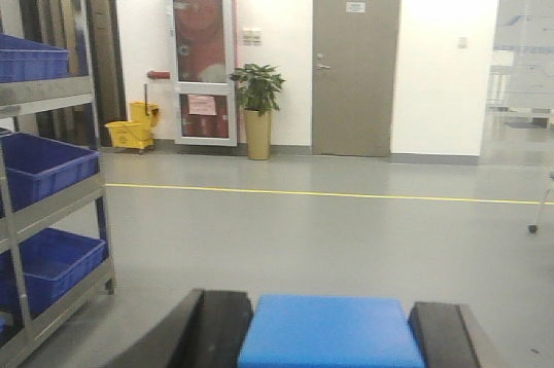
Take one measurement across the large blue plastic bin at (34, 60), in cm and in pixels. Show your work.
Physical size ≈ 13.2 cm
Endpoints: (34, 42), (34, 79)
Size in pixels = 79 - 42 = 37 px
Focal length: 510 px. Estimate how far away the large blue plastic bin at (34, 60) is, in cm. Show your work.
Depth = focal length * physical size / size in pixels = 510 * 13.2 / 37 = 181.9 cm
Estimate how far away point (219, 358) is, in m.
0.089
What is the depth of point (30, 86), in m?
1.751
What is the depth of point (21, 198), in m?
1.724
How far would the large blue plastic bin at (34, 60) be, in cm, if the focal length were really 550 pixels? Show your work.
Depth = focal length * physical size / size in pixels = 550 * 13.2 / 37 = 196.2 cm
